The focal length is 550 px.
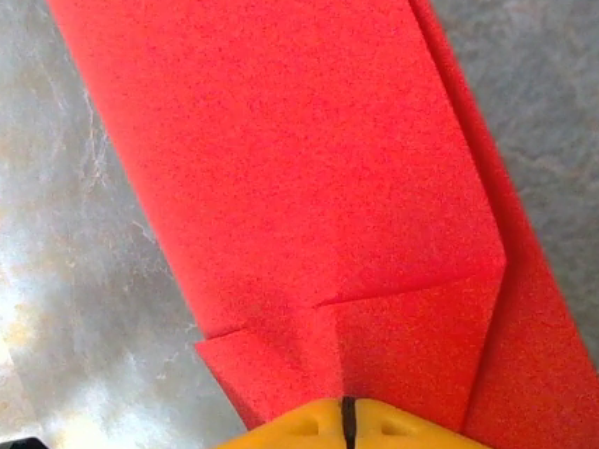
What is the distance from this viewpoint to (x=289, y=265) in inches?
3.70

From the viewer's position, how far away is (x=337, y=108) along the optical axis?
71 mm

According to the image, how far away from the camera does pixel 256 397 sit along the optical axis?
0.124m

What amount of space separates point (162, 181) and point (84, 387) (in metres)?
0.226

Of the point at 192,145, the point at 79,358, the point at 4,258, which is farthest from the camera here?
the point at 4,258

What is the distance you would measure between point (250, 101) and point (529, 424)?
0.196ft

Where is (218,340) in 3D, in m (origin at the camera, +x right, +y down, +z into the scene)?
(-0.018, 0.027, 0.129)

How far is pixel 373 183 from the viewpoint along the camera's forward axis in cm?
7.1

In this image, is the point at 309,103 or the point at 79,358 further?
the point at 79,358

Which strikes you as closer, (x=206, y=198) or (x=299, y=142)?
(x=299, y=142)

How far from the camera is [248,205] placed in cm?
9.7

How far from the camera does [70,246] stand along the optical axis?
0.219m

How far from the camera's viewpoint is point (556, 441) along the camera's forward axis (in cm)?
6.1

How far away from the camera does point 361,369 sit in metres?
0.087

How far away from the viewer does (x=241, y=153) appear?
9.3cm

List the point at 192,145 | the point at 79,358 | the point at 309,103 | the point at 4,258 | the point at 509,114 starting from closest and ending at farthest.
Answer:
1. the point at 509,114
2. the point at 309,103
3. the point at 192,145
4. the point at 79,358
5. the point at 4,258

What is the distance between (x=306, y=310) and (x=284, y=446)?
0.026m

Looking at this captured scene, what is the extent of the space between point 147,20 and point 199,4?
0.062ft

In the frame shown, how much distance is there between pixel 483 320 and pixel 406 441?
0.072ft

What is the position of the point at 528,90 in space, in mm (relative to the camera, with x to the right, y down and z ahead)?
(22, -13, 50)

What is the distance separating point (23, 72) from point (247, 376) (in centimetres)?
13.1

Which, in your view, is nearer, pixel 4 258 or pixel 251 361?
pixel 251 361

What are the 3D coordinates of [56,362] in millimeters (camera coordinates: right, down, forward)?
(-151, 87, 361)
